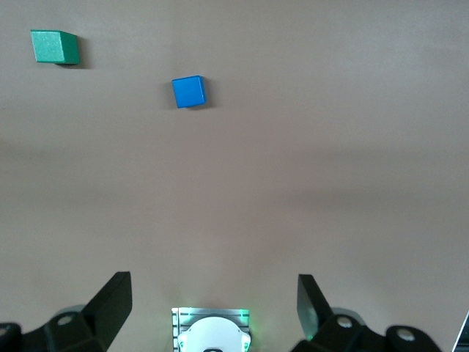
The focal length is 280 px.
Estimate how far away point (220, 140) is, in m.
0.576
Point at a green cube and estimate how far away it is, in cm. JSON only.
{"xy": [54, 47], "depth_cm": 47.0}
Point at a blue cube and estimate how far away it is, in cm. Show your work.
Position in the image: (189, 92)
Edges: (186, 77), (192, 105)
Apparent size = sqrt((192 - 186)^2 + (105 - 77)^2) = 29 px
Actual size ≈ 4.8 cm
Distance = focal length * actual size / apparent size = 280 * 4.8 / 29 = 46.3 cm
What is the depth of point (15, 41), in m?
0.510
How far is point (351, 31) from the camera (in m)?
0.516
